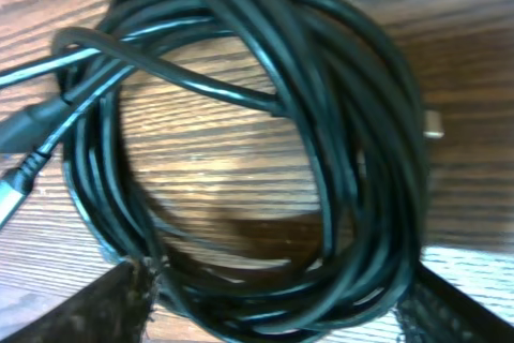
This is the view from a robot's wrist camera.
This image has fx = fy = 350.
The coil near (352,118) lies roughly 2 in from the fingertips.
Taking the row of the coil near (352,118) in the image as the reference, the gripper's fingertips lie below it.
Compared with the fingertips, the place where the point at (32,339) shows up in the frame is lower.
